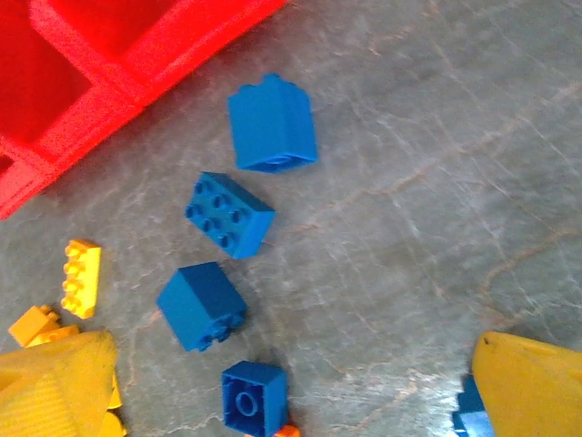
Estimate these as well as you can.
Operator: If a plate must go to the right of both the blue lego near [271, 120] and the studded blue brick near [471, 422] in the image, which one must it go beside, the blue lego near [271, 120] or the studded blue brick near [471, 422]?
Robot: the studded blue brick
Operator: A list of the two items meant to run from left to right was accidentally written right to left. Which item heads that mistaken list, the one-stud blue brick near [253, 386] or the studded blue brick near [471, 422]?
Robot: the studded blue brick
Operator: For a time-of-flight sensor at the lens, would the studded blue brick near [471, 422] or the one-stud blue brick near [253, 386] return its echo earlier? Answer the studded blue brick near [471, 422] or the one-stud blue brick near [253, 386].
Robot: the studded blue brick
Operator: Viewed upside down, would the studded blue brick near [471, 422] look lower in the photo than the blue lego near [271, 120]?
Robot: no
